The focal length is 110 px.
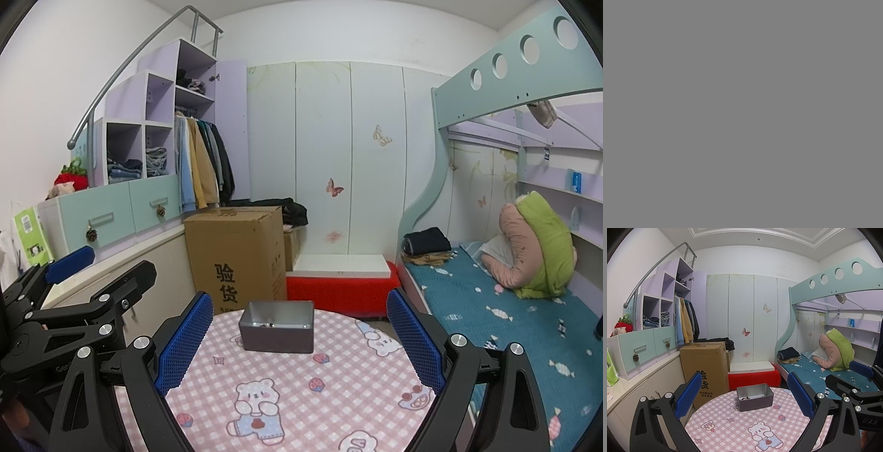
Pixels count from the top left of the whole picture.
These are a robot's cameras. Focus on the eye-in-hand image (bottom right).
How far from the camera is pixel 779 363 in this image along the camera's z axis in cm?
160.9

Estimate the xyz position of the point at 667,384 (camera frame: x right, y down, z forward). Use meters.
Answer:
(-0.663, 0.344, 0.672)

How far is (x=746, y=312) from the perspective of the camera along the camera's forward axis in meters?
1.635

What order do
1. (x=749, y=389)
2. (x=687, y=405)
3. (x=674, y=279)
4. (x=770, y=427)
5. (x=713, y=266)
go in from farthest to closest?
(x=713, y=266) → (x=674, y=279) → (x=749, y=389) → (x=770, y=427) → (x=687, y=405)

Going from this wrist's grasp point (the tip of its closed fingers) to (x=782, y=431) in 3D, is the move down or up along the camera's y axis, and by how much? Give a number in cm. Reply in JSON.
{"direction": "down", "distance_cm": 26.9}

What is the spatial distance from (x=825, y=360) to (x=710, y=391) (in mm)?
1601

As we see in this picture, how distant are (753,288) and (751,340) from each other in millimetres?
881

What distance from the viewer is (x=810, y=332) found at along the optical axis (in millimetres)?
1783

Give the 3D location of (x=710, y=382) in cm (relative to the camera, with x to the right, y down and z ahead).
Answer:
(-36.4, 39.9, 101.1)

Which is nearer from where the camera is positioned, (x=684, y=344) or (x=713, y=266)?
(x=684, y=344)

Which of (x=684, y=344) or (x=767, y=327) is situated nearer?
(x=684, y=344)

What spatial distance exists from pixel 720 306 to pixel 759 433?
164.3 centimetres

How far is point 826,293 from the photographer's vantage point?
30.43 inches

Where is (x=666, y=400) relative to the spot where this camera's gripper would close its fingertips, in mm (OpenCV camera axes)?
(-61, 10, -74)

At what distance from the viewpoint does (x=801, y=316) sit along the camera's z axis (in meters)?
1.712

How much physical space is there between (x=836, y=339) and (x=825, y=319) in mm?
811

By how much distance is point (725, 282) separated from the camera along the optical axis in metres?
1.502

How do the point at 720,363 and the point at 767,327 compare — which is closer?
the point at 720,363

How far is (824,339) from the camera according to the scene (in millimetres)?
1349

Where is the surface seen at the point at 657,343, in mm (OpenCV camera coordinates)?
(-777, -2, 707)

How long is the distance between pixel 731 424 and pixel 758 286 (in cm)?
177.9

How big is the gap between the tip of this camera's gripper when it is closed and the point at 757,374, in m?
1.383

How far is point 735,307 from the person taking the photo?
5.262ft

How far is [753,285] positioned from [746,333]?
811mm

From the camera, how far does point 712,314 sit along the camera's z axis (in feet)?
5.202

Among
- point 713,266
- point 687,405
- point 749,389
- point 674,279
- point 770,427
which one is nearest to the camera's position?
point 687,405

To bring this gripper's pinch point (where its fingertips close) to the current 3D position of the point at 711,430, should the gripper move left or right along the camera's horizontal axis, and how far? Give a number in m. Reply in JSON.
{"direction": "left", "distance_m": 0.121}
